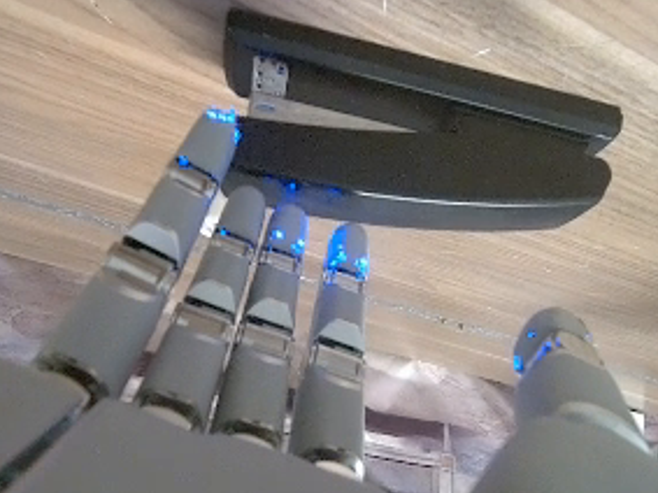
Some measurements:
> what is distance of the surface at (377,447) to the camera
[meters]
The surface at (377,447) sits about 0.782 m away.
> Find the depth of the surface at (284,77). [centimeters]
Roughly 19.9 cm from the viewpoint.
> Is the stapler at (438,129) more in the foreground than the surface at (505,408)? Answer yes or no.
yes
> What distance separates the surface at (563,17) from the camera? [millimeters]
Roughly 176 mm from the viewpoint.
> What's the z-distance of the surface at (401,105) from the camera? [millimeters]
It's 205 mm away.
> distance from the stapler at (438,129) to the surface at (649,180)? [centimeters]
roughly 11.5 cm
